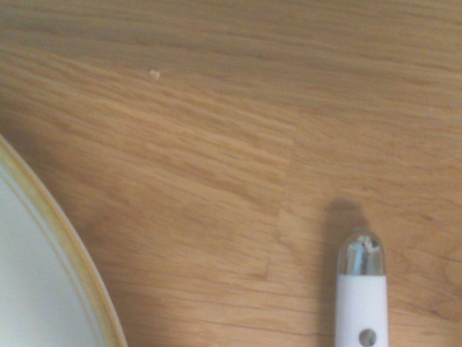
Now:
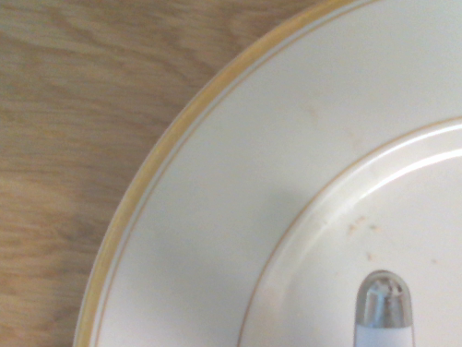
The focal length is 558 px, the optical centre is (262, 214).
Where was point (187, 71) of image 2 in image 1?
out of view
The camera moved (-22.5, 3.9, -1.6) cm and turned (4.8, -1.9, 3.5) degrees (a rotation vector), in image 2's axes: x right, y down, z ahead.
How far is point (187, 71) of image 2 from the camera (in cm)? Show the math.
In image 1: out of view, so can't triangulate
Depth: about 16.8 cm
